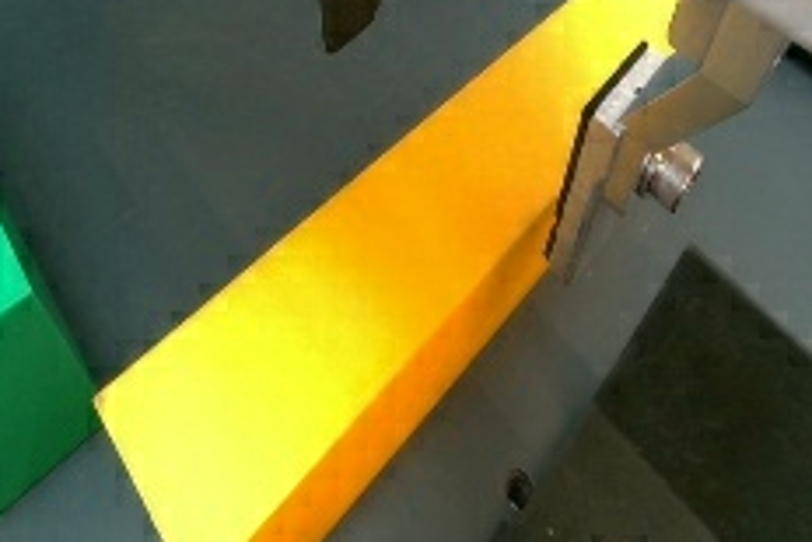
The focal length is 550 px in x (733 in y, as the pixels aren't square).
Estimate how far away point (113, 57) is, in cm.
20.6
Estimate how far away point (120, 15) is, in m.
0.218
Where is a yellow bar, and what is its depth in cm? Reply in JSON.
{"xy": [246, 435], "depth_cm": 10.5}
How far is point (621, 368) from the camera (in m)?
0.143
